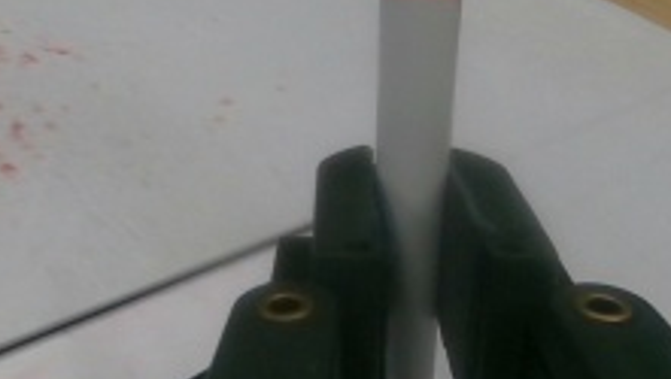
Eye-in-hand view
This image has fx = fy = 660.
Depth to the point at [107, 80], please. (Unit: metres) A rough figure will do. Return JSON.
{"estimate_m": 0.27}
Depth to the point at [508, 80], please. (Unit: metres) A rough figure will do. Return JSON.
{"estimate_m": 0.29}
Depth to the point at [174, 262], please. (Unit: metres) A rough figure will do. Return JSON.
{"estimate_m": 0.20}
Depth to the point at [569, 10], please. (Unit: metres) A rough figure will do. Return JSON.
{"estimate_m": 0.35}
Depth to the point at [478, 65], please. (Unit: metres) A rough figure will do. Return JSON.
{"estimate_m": 0.30}
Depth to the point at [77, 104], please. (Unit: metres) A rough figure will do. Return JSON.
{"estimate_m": 0.26}
